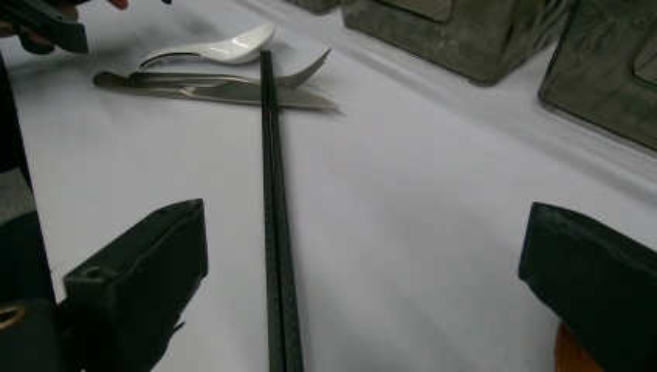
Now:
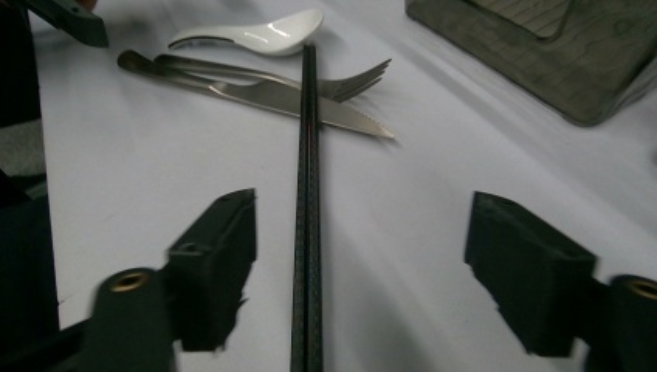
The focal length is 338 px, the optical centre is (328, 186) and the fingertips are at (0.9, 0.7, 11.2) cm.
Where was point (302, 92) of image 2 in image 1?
[262, 85]
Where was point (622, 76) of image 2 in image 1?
[499, 43]
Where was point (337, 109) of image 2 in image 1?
[291, 93]
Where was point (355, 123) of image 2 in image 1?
[307, 101]
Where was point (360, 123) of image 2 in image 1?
[311, 101]
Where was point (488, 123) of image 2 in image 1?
[414, 92]
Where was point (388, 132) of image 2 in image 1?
[333, 104]
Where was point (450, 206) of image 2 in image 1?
[388, 151]
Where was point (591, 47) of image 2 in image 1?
[473, 22]
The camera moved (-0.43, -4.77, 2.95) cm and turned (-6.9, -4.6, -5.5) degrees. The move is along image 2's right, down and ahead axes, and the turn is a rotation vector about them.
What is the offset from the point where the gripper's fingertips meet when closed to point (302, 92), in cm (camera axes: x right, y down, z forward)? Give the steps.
In image 1: (262, 85)
Lens distortion: small
Corrected for the turn = (262, 85) rotated by (6.9, 4.6, 5.5) degrees = (300, 35)
Parallax in y = 35 - 92 = -57 px
Pixels from centre = 35 - 186 = -151 px
Depth = (focal length * move down - pixels from centre * move ahead) / parallax = (338 * (-4.77) - (-151) * 2.95) / (-57) = (-1612.26 - (-445.45)) / (-57) = -1166.81 / (-57) = 20.5 cm
Right of the camera = (x - centre x) * depth / focal length = (302 - 328) * 20.5 / 338 = -1.6 cm
Down from the camera = (y - centre y) * depth / focal length = (92 - 186) * 20.5 / 338 = -5.7 cm
From the fingertips = (right, down, depth) - fingertips = (-1.6, -5.7, 20.5) - (0.9, 0.7, 11.2) = (-2.5, -6.4, 9.3) cm
Between the fingers? no
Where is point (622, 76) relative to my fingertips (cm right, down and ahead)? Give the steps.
In image 1: (499, 43)
Lens distortion: small
Corrected for the turn = (499, 43) rotated by (6.9, 4.6, 5.5) degrees = (563, 4)
Parallax in y = 4 - 76 = -72 px
Pixels from centre = 4 - 186 = -182 px
Depth = (focal length * move down - pixels from centre * move ahead) / parallax = (338 * (-4.77) - (-182) * 2.95) / (-72) = (-1612.26 - (-536.9)) / (-72) = -1075.36 / (-72) = 14.9 cm
Right of the camera = (x - centre x) * depth / focal length = (622 - 328) * 14.9 / 338 = 13.0 cm
Down from the camera = (y - centre y) * depth / focal length = (76 - 186) * 14.9 / 338 = -4.8 cm
From the fingertips = (right, down, depth) - fingertips = (13.0, -4.8, 14.9) - (0.9, 0.7, 11.2) = (12.1, -5.5, 3.7) cm
Between the fingers? no
